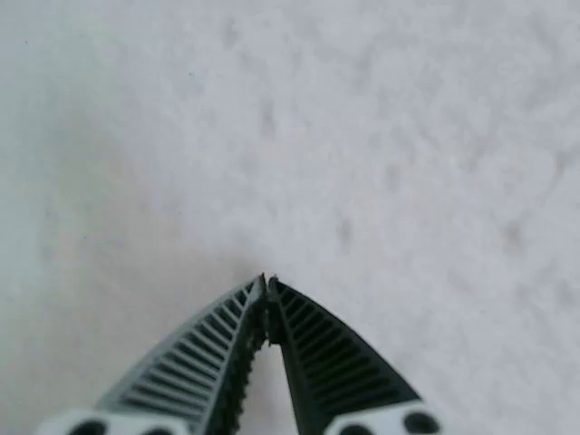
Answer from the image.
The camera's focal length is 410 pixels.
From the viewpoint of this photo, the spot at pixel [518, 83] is 0.124 metres away.
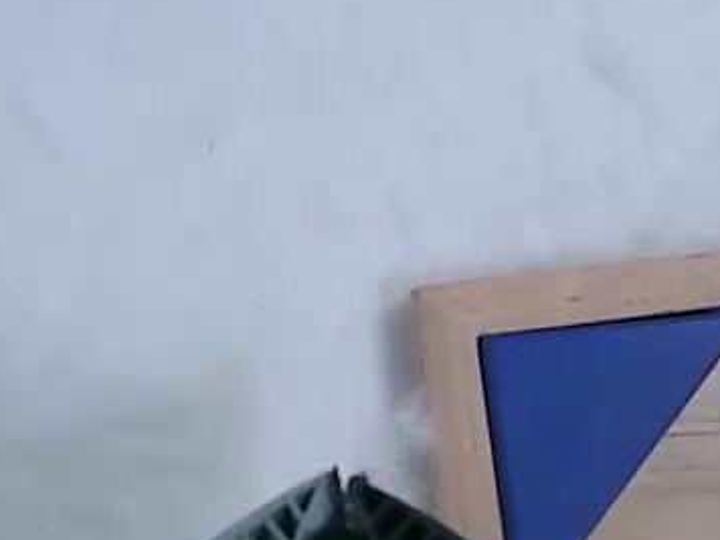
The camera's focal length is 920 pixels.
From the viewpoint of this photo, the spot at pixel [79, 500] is 0.144 metres away.
